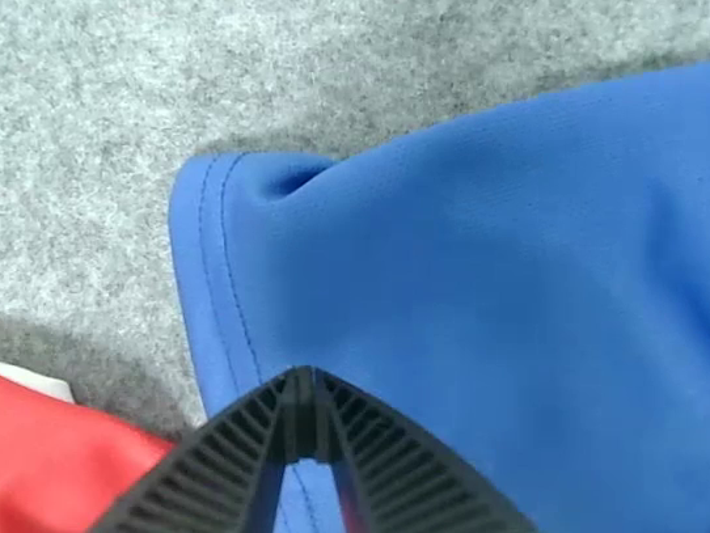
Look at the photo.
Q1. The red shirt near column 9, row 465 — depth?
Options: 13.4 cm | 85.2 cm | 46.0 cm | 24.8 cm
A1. 13.4 cm

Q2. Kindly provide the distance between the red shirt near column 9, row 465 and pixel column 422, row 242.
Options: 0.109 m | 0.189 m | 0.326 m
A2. 0.109 m

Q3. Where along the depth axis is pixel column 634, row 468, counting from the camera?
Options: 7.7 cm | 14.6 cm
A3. 14.6 cm

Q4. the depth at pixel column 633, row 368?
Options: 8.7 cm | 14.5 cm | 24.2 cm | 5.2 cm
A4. 14.5 cm

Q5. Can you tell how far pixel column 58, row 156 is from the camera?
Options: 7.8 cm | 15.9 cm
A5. 15.9 cm

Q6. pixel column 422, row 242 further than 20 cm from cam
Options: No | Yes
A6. No

